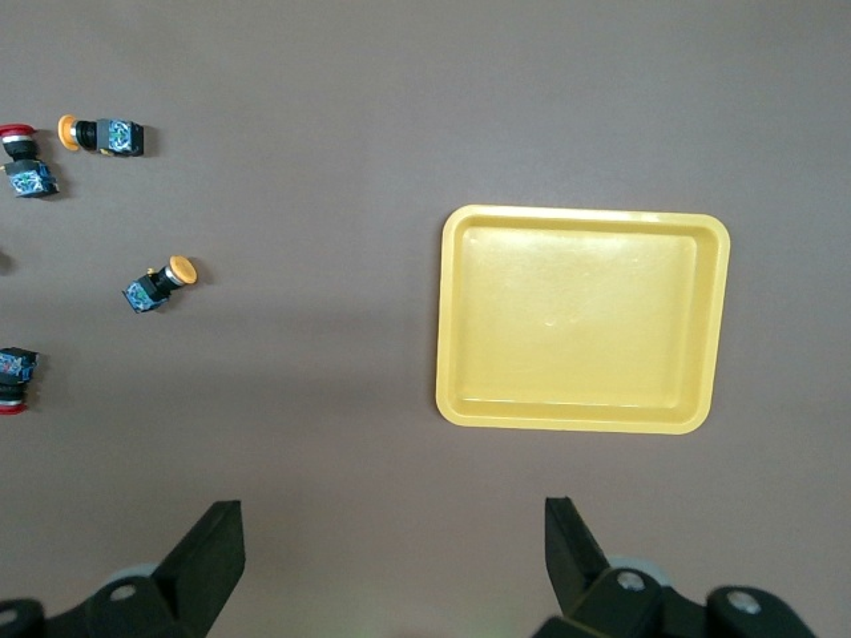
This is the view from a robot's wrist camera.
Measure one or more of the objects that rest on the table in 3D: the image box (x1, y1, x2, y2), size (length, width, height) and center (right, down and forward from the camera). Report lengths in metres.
1. yellow plastic tray: [436, 206, 730, 433]; [0.331, 0.262, 0.026]; [0.182, 0.003, 0.619] m

